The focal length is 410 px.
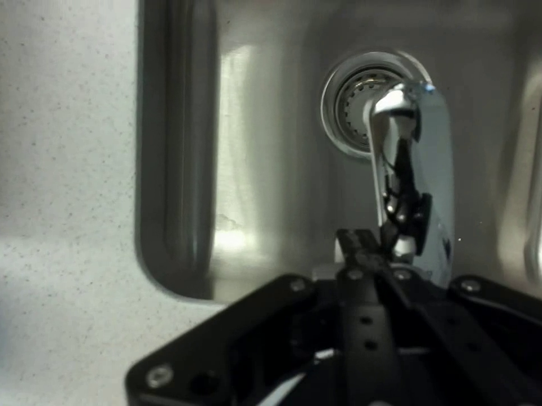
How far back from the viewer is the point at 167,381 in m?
0.085

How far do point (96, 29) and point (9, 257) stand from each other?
0.174m

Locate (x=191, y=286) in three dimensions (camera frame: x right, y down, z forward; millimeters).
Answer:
(-69, 72, 359)

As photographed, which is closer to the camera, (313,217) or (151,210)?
(151,210)

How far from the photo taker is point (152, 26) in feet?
1.008

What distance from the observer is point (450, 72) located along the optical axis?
0.412 meters

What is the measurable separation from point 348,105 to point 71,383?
1.144ft

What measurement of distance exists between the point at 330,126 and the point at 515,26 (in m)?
0.197

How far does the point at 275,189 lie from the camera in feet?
1.422

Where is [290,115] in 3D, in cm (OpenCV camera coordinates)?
(2.0, -9.0, 42.6)

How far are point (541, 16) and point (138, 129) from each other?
381 mm

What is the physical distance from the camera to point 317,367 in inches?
3.65

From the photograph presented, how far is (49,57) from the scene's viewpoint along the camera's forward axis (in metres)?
0.284

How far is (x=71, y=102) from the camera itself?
0.942 feet

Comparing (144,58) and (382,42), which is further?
(382,42)

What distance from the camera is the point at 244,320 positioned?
0.344ft

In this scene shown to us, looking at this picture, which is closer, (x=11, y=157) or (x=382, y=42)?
(x=11, y=157)

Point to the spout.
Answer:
(437, 169)
